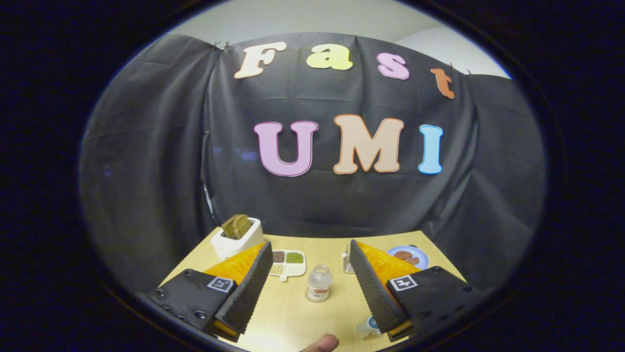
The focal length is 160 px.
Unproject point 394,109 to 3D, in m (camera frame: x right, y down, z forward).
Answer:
(0.387, -0.414, 0.645)

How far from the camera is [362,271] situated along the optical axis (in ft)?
0.315

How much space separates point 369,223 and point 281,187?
501mm

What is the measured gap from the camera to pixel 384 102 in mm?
636

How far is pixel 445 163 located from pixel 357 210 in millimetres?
608

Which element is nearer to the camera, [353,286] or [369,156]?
[353,286]

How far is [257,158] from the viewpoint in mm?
699

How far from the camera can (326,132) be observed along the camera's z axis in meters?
0.673

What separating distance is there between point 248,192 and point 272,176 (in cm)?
15.9

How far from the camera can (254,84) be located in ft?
1.964

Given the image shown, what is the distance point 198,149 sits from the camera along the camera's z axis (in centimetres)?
63.7

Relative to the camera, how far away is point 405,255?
1.655 ft

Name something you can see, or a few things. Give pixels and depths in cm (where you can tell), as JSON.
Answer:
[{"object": "table", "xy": [293, 318]}, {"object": "blue plate", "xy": [410, 255], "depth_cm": 49.6}, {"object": "white divided tray", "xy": [287, 264], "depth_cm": 46.6}]

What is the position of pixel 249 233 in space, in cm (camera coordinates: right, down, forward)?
(-20.3, 17.8, 43.5)

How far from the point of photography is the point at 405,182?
74.3 cm

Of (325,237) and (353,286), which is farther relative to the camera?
(325,237)

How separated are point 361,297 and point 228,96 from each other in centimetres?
107.8

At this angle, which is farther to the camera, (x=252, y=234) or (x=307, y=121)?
(x=307, y=121)
